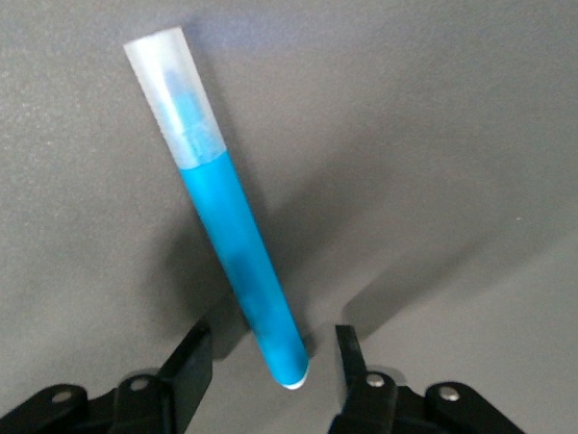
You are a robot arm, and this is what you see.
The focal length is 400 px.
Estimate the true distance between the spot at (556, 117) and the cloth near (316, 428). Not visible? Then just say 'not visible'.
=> not visible
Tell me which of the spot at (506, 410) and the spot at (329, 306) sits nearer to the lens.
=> the spot at (329, 306)
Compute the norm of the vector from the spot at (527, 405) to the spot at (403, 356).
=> 8.9 cm
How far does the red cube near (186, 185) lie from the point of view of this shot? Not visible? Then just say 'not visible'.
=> not visible
